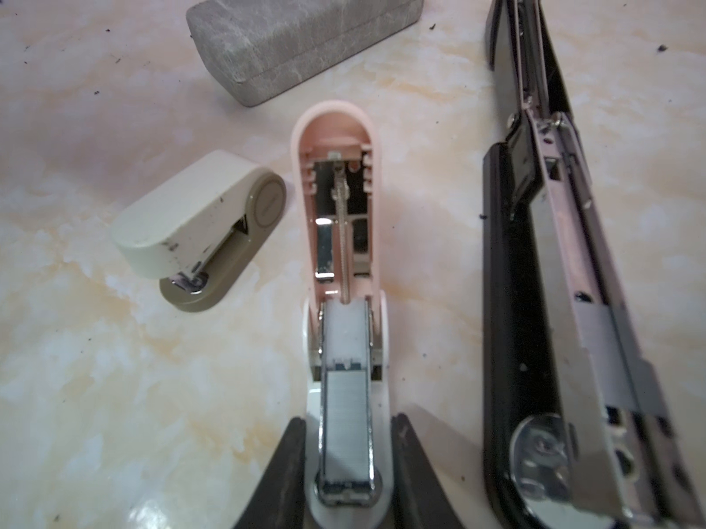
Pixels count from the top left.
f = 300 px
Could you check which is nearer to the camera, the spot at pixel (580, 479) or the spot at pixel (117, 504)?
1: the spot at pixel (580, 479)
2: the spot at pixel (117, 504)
1
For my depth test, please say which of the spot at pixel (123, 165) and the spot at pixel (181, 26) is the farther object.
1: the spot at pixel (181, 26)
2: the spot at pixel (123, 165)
1
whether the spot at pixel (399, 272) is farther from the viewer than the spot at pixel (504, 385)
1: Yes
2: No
1
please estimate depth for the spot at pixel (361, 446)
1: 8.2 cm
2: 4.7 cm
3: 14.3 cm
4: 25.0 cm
1
